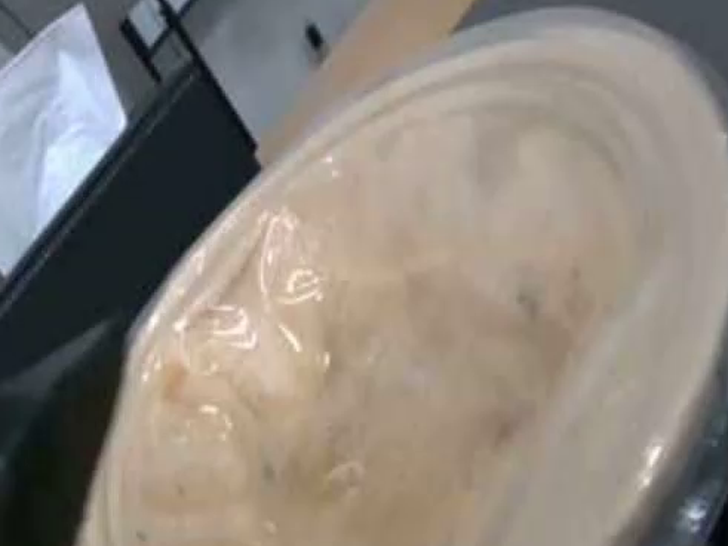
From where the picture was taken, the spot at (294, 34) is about 299.9 centimetres away.
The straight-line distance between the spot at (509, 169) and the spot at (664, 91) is 4.9 centimetres.
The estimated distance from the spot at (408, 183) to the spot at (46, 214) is 33.3 centimetres.
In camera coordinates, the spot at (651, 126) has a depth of 14.2 centimetres.
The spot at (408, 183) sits 21.9 centimetres from the camera.
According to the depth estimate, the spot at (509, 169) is 18.6 centimetres from the camera.
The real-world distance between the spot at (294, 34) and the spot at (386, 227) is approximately 287.9 centimetres.
